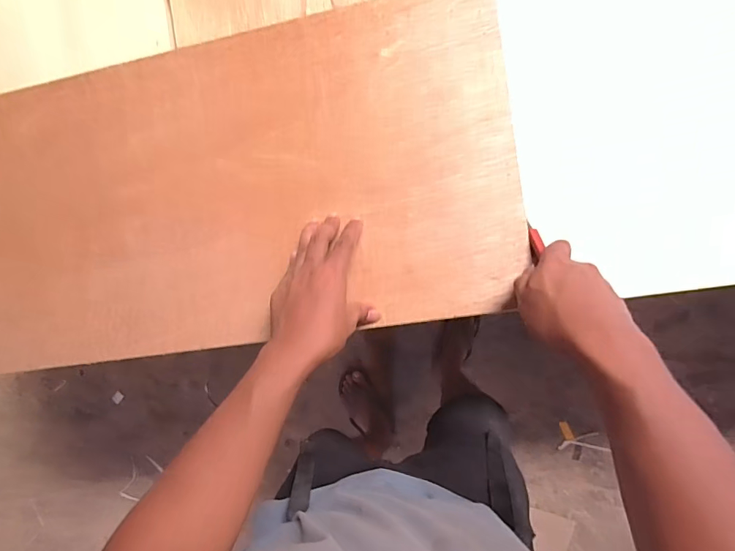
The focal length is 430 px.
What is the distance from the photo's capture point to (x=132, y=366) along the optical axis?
1350 mm

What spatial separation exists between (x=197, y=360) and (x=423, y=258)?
111.6 cm

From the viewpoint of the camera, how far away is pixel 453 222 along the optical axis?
1.573ft

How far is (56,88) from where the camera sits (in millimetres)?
511

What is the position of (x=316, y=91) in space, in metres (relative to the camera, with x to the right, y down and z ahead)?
(-0.062, -0.207, 0.494)

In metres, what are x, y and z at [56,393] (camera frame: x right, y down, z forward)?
(-1.130, 0.426, 1.400)

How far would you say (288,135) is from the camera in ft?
1.631

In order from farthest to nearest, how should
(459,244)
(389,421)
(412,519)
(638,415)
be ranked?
(389,421) > (459,244) > (412,519) > (638,415)

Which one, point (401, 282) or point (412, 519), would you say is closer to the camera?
point (412, 519)

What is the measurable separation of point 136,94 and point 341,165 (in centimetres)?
27.2

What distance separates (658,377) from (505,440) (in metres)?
0.535

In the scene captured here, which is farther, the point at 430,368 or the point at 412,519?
the point at 430,368

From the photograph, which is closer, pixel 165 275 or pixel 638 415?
pixel 638 415

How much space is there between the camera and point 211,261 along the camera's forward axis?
0.499 m

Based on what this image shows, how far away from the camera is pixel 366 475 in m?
0.551

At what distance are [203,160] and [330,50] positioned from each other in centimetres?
19.2

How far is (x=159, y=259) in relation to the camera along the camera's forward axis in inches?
19.60

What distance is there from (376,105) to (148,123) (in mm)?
278

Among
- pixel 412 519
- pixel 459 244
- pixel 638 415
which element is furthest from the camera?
pixel 459 244

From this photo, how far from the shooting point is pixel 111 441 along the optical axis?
1406 millimetres

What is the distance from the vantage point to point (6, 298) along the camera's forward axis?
0.514 metres

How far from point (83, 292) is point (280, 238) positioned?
26.2cm

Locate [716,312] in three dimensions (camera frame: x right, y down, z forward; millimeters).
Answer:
(917, 103, 1242)
